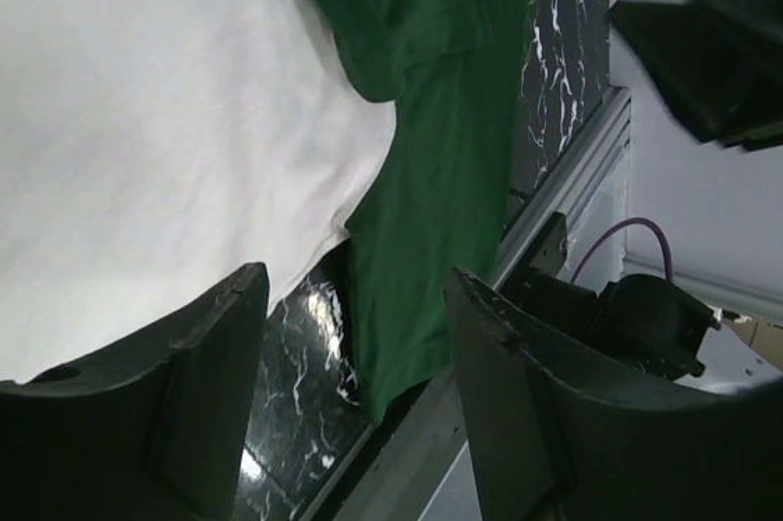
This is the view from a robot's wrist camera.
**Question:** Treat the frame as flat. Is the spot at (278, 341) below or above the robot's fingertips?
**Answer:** below

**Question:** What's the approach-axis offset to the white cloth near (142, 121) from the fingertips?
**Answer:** approx. 72 millimeters

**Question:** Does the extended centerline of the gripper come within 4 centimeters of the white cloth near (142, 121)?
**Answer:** no

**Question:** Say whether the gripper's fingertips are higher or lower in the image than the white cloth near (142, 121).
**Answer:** lower

